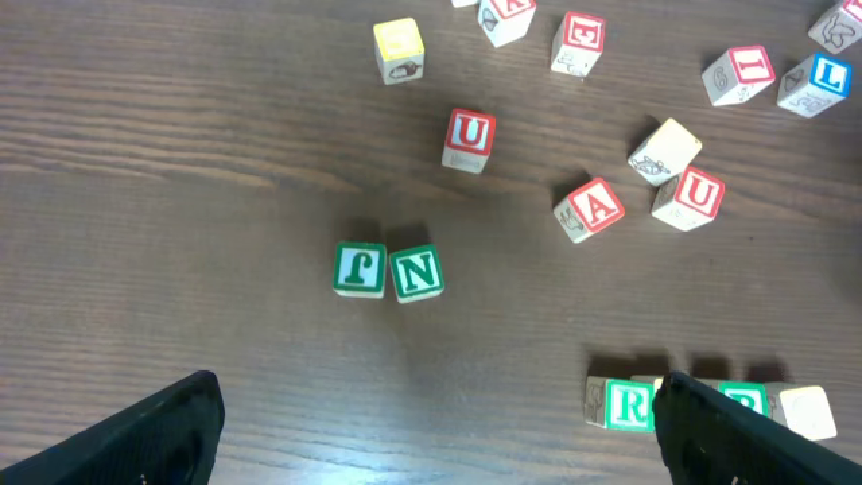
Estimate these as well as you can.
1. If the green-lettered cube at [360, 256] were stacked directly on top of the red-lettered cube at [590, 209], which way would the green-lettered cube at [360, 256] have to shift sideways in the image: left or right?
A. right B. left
A
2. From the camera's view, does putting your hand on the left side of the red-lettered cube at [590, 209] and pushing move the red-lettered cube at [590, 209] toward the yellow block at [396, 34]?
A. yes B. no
B
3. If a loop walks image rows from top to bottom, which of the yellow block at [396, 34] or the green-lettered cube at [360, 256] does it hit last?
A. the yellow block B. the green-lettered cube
B
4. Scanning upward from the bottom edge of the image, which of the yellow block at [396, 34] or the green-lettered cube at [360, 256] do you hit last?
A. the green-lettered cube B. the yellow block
B
